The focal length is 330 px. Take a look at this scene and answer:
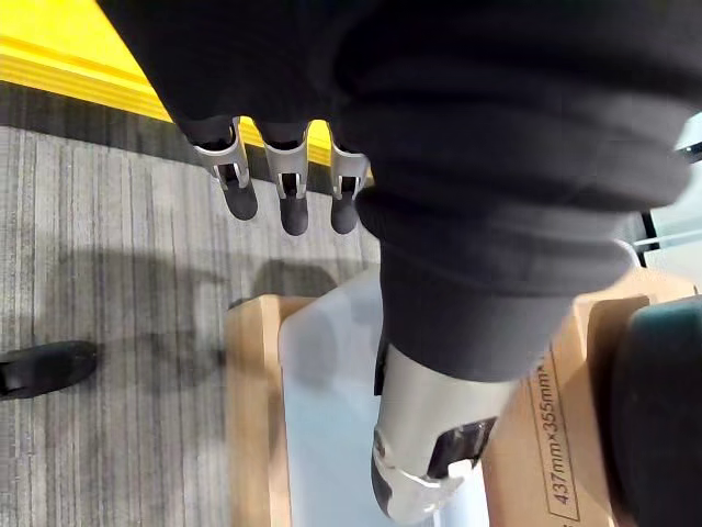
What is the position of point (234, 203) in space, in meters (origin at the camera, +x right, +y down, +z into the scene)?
(-0.066, -0.037, 0.174)

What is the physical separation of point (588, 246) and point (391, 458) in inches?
3.40

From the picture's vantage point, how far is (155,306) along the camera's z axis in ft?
1.756

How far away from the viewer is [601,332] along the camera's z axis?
16.8 centimetres

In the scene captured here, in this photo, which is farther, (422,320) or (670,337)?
(670,337)

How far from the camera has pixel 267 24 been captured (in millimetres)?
61

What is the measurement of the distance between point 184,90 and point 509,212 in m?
0.082

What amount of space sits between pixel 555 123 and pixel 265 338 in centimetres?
48.0

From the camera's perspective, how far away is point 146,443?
0.494m

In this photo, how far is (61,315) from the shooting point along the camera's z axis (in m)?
0.472

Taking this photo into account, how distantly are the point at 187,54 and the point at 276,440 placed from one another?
1.583 ft

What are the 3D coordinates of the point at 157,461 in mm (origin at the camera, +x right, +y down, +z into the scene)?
(-301, 280, 496)

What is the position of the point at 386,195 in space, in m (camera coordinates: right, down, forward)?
(0.006, -0.016, 0.069)

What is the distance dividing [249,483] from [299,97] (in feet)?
1.891

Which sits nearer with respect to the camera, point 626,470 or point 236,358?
point 626,470

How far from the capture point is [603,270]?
2.74 inches

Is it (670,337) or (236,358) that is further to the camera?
(236,358)

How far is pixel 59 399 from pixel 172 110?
552 millimetres

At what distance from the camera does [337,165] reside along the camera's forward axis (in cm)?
14.5

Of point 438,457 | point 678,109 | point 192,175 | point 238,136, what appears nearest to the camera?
point 678,109

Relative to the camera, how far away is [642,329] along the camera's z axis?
0.512ft

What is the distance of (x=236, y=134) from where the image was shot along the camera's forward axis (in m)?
0.128

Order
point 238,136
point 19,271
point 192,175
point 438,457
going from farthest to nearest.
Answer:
1. point 192,175
2. point 19,271
3. point 238,136
4. point 438,457
